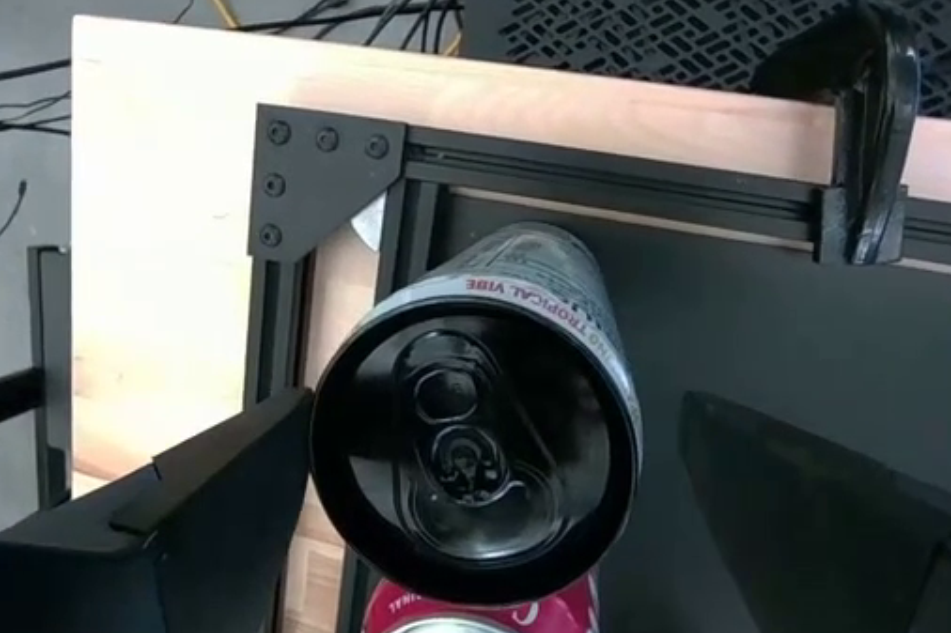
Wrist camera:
To end up at the clamp seen at column 859, row 139, should the black corner bracket seen at column 322, row 177 be nudged left or right?
a) right
b) left
-> a
Is a 60 mm forward movement of the gripper going to undershoot the clamp seen at column 859, row 139 with the fingertips?
a) No
b) Yes
-> b
Should the gripper move down or up in the image if it needs to close in on the clamp seen at column 859, row 139?
a) down
b) up
-> b
